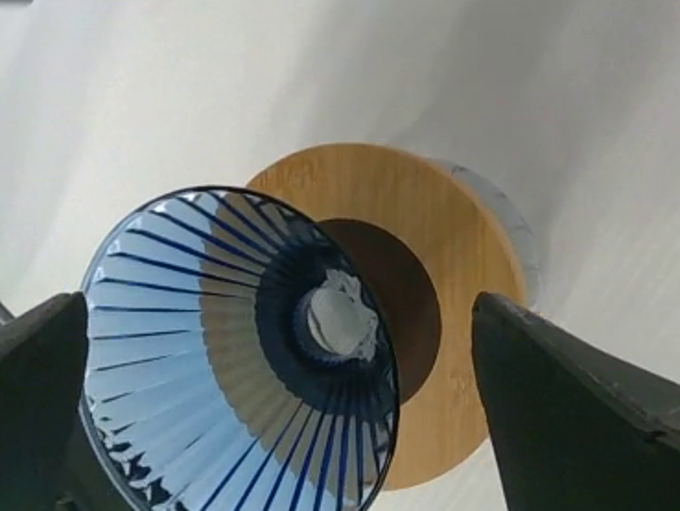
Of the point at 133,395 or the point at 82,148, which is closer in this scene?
the point at 133,395

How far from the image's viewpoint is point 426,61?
1.110 ft

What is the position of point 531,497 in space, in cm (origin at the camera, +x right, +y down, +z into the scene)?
(3.1, 3.9, 12.0)

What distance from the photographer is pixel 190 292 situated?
0.217 m

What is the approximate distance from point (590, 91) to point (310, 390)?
0.578 ft

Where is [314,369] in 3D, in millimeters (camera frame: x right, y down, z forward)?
(-9, 38, 241)

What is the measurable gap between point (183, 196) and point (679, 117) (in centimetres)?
21.2

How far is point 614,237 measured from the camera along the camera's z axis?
12.14 inches

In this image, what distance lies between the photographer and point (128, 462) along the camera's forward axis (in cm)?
19.7

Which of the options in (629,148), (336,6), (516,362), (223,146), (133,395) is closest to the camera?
(516,362)

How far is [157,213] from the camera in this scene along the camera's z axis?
0.187 meters

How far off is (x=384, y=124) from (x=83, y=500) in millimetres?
301

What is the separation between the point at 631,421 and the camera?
0.086 m

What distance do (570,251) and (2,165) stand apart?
0.365 m

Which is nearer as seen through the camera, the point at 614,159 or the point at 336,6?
the point at 614,159

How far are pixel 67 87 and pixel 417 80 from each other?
232 millimetres

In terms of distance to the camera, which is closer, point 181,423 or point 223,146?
point 181,423

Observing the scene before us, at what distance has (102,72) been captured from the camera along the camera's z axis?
42.5cm

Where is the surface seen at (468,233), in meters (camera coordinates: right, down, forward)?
(0.041, -0.007, 0.235)

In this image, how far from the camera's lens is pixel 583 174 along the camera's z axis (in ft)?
1.024

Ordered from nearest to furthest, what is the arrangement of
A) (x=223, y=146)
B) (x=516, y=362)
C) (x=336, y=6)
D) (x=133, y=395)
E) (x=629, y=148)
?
(x=516, y=362), (x=133, y=395), (x=629, y=148), (x=336, y=6), (x=223, y=146)

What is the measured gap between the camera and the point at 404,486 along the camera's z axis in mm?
248

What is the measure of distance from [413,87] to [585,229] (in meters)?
0.101
